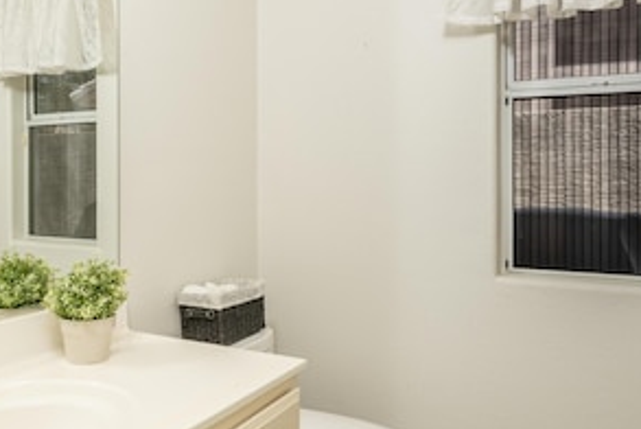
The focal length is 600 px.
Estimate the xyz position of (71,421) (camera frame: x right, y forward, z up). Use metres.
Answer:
(-0.46, 1.11, -0.38)

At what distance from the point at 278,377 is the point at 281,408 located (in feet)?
0.24

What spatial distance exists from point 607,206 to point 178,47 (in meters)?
1.36

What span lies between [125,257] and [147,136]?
1.14ft

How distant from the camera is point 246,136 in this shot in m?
2.15

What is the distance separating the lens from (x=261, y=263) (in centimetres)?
226

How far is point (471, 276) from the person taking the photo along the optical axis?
1.95m

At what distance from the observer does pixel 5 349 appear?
1.28m

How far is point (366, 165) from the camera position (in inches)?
81.2

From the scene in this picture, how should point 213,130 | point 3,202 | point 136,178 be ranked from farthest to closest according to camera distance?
1. point 213,130
2. point 136,178
3. point 3,202

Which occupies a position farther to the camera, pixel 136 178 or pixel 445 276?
pixel 445 276

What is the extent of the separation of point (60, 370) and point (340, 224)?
3.59 ft

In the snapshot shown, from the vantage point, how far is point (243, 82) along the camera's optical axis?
6.95 feet

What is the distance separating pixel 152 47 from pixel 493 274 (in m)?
1.24

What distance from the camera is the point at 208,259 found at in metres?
1.98

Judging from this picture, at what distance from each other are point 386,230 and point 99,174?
3.14 feet

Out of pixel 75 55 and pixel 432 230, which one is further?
pixel 432 230

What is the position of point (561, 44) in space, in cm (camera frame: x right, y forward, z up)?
(72, 186, 52)

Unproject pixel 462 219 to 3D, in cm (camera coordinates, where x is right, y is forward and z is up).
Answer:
(44, 195, -1)

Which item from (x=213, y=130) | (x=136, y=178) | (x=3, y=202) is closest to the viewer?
(x=3, y=202)

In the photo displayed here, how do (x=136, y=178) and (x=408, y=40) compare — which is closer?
(x=136, y=178)

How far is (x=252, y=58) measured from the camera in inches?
85.4

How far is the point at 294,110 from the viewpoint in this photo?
2158 mm
